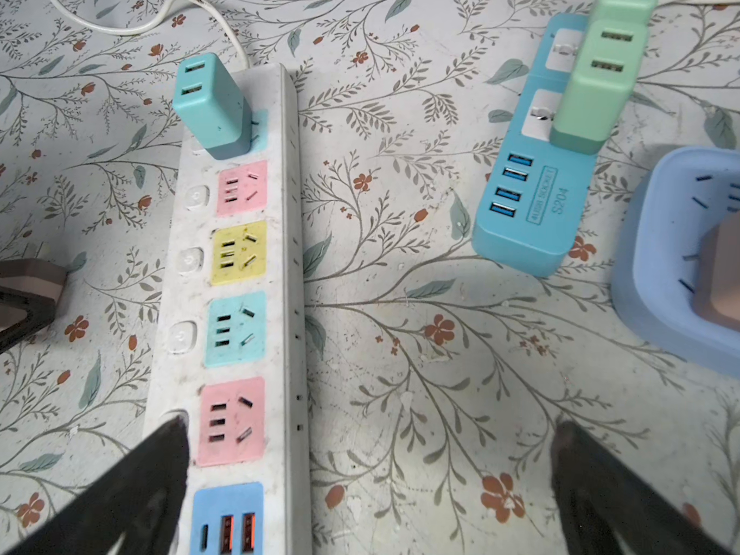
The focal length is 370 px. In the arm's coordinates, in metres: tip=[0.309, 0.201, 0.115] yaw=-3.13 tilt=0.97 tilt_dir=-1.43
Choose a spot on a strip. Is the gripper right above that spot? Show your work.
Strip: at (235, 310)
Spot straight below the gripper: (406, 439)
Gap right in the image ≈ -0.086 m
Gap up in the image ≈ 0.060 m
Image right, in the arm's axes = (cos(yaw), sin(yaw)) = (cos(-3.13), sin(-3.13)) = (-1.000, -0.012)
Image up, in the arm's axes = (-sin(yaw), cos(yaw)) = (0.012, -1.000)
Move = gap right × image right + gap up × image up = -0.086 × (-1.000, -0.012) + 0.060 × (0.012, -1.000) = (0.087, -0.059) m
New position = tip + move = (0.309, 0.201) + (0.087, -0.059) = (0.396, 0.142) m
Distance to move = √(0.087² + (-0.059)²) = 0.105 m
Lined up (within 0.02 m)? 0.105 ≥ 0.02, so no
